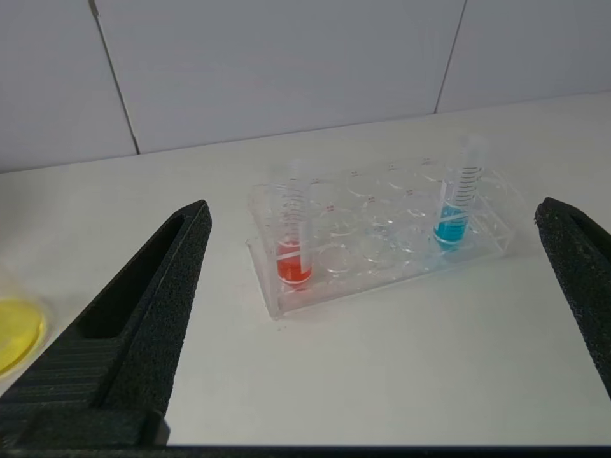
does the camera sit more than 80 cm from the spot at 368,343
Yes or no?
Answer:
no
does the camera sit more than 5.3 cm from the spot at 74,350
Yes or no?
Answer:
yes
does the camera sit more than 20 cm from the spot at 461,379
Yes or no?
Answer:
yes
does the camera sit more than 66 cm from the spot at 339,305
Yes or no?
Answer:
no
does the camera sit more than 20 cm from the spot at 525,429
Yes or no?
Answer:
yes
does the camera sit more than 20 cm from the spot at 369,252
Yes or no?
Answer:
yes
